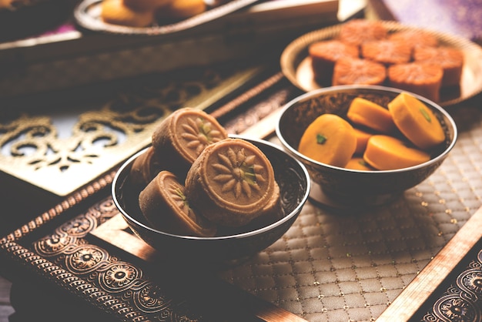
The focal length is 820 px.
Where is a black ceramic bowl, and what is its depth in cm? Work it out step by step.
Pixel: (227, 242)
Opposite edges: (133, 231), (306, 200)
Size in the image = √((306 - 133)² + (231 - 200)²) = 176 px
True size ≈ 9.1 cm
Distance = focal length · true size / size in the image = 820 · 9.1 / 176 = 42.4 cm
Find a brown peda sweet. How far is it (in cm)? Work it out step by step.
Pixel: (230, 182)
Opposite edges: (192, 206), (268, 159)
Size in the image = √((268 - 192)² + (206 - 159)²) = 89 px
True size ≈ 4.5 cm
Distance = focal length · true size / size in the image = 820 · 4.5 / 89 = 41.5 cm
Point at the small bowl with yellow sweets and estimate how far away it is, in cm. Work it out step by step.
Pixel: (365, 142)
Opposite edges: (280, 141), (454, 142)
Size in the image = √((454 - 280)² + (142 - 141)²) = 174 px
True size ≈ 10.4 cm
Distance = focal length · true size / size in the image = 820 · 10.4 / 174 = 49.0 cm
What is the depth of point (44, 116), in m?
0.636
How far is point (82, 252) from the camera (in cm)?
47.1
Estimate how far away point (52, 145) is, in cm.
59.0
